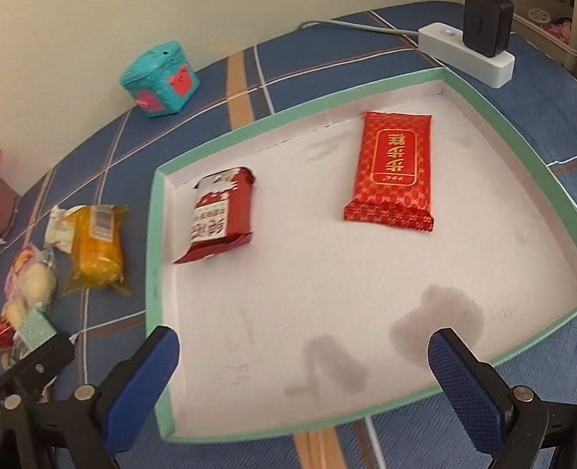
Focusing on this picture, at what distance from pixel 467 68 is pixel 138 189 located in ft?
1.286

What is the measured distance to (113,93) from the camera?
16.41 inches

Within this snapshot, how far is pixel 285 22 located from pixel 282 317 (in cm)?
44.4

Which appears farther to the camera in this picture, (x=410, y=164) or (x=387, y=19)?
(x=387, y=19)

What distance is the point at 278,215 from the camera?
23.0 cm

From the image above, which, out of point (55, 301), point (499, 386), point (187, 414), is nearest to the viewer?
point (499, 386)

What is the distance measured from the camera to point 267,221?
0.230m

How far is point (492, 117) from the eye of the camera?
0.629 feet

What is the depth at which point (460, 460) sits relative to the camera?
0.113 m

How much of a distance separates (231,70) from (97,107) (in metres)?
0.264

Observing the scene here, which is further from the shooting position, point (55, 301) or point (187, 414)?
point (55, 301)

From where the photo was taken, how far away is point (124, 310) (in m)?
0.235

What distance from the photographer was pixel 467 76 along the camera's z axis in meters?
0.255

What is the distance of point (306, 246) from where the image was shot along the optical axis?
0.210m

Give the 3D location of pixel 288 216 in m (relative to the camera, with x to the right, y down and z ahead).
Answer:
(0.000, -0.013, 0.226)

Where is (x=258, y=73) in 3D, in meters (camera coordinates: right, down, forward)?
(-0.041, -0.208, 0.349)

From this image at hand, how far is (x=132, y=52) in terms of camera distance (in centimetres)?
37.1

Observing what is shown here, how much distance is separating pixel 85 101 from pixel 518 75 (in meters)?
0.654

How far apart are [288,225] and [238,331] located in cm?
8.4

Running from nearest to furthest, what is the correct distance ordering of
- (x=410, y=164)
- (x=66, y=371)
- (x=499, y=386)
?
(x=499, y=386), (x=410, y=164), (x=66, y=371)

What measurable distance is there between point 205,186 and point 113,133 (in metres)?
0.320

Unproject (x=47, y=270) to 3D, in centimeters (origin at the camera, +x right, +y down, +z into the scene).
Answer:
(-29.0, 4.1, 27.2)

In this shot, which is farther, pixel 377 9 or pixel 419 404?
pixel 377 9
